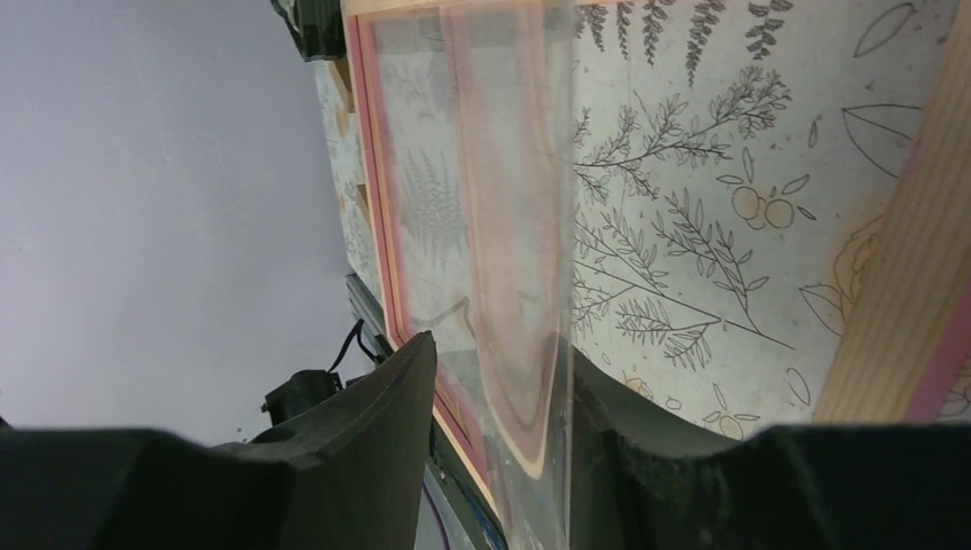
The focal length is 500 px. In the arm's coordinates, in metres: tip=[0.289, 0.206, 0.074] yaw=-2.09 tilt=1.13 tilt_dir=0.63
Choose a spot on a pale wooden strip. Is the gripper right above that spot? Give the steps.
Pale wooden strip: pixel (918, 272)
Where the gripper would land: (666, 286)
Offset right in the picture ≈ 0.068 m
Offset up in the picture ≈ 0.038 m
Picture right, in the arm's axes = (cos(yaw), sin(yaw)) = (cos(-2.09), sin(-2.09)) = (-0.496, -0.868)
Picture up, in the arm's axes = (-sin(yaw), cos(yaw)) = (0.868, -0.496)
Move = offset right · picture right + offset up · picture up = 0.068 · (-0.496, -0.868) + 0.038 · (0.868, -0.496) = (-0.001, -0.078) m
Goal = tip + move = (0.289, 0.206) + (-0.001, -0.078) = (0.288, 0.128) m
Length of the move = √((-0.001)² + (-0.078)²) = 0.078 m
Lined up (within 0.02 m)? 0.078 ≥ 0.02, so no
